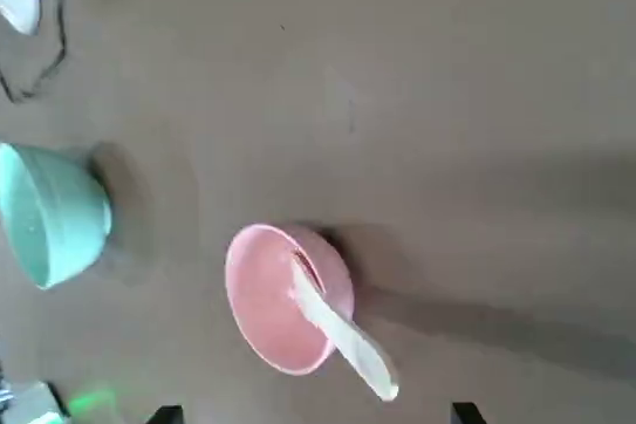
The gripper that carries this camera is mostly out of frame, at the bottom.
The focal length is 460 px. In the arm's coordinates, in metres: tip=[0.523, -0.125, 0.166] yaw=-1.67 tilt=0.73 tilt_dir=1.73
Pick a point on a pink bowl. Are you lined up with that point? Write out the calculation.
Pink bowl: at (271, 321)
Where the gripper would land if it went straight down: (513, 277)
Gap right in the picture ≈ -0.190 m
Gap up in the picture ≈ -0.074 m
Picture right, in the arm's axes = (cos(yaw), sin(yaw)) = (cos(-1.67), sin(-1.67)) = (-0.099, -0.995)
Picture up, in the arm's axes = (-sin(yaw), cos(yaw)) = (0.995, -0.099)
Move = gap right × picture right + gap up × picture up = -0.190 × (-0.099, -0.995) + (-0.074) × (0.995, -0.099) = (-0.055, 0.196) m
Goal = tip + move = (0.523, -0.125) + (-0.055, 0.196) = (0.468, 0.071) m
Length of the move = √((-0.055)² + 0.196²) = 0.204 m
Lined up (within 0.02 m)? 0.204 ≥ 0.02, so no
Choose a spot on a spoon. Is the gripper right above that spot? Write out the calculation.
Spoon: at (362, 351)
Where the gripper would land if it went straight down: (513, 277)
Gap right in the picture ≈ -0.039 m
Gap up in the picture ≈ -0.023 m
Picture right, in the arm's axes = (cos(yaw), sin(yaw)) = (cos(-1.67), sin(-1.67)) = (-0.099, -0.995)
Picture up, in the arm's axes = (-sin(yaw), cos(yaw)) = (0.995, -0.099)
Move = gap right × picture right + gap up × picture up = -0.039 × (-0.099, -0.995) + (-0.023) × (0.995, -0.099) = (-0.019, 0.041) m
Goal = tip + move = (0.523, -0.125) + (-0.019, 0.041) = (0.504, -0.084) m
Length of the move = √((-0.019)² + 0.041²) = 0.045 m
Lined up (within 0.02 m)? 0.045 ≥ 0.02, so no
